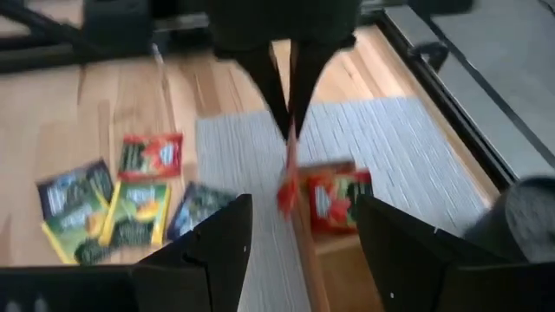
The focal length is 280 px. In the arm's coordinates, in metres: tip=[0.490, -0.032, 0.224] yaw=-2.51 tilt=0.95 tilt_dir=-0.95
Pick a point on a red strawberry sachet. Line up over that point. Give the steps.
Red strawberry sachet: at (151, 152)
Spot straight below the gripper: (288, 292)
Offset right in the picture ~ -0.181 m
Offset up in the picture ~ 0.164 m
Picture right, in the arm's axes = (cos(yaw), sin(yaw)) = (cos(-2.51), sin(-2.51)) = (-0.807, -0.590)
Picture up, in the arm's axes = (-sin(yaw), cos(yaw)) = (0.590, -0.807)
Move = offset right * picture right + offset up * picture up = -0.181 * (-0.807, -0.590) + 0.164 * (0.590, -0.807) = (0.243, -0.026) m
Goal = tip + move = (0.490, -0.032) + (0.243, -0.026) = (0.733, -0.058) m
Distance to move = sqrt(0.243**2 + (-0.026)**2) = 0.244 m
Lined up before moving (within 0.02 m)? 0.244 >= 0.02, so no
